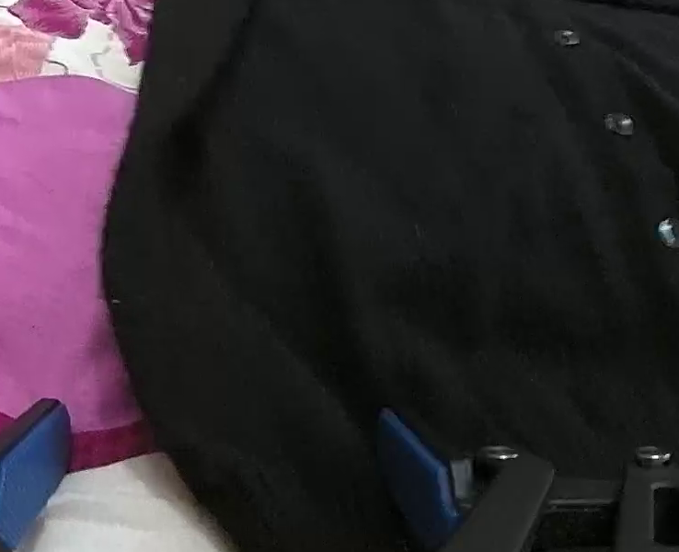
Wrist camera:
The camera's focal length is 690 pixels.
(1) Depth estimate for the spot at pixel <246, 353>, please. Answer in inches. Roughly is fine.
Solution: I'd say 6 in.
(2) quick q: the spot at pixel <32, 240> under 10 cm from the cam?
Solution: No
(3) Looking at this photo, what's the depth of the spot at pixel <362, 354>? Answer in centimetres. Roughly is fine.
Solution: Depth: 17 cm.
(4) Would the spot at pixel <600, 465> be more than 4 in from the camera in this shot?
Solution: Yes
